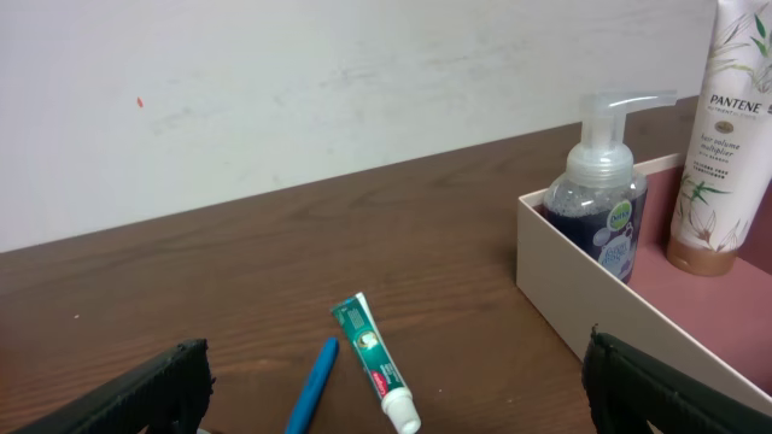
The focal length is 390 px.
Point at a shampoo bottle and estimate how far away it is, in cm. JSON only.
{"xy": [596, 194], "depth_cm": 26.5}
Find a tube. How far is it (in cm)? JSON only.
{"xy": [352, 314], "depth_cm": 33.5}
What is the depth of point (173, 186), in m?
0.581
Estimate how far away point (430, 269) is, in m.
0.394
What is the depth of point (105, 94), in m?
0.504
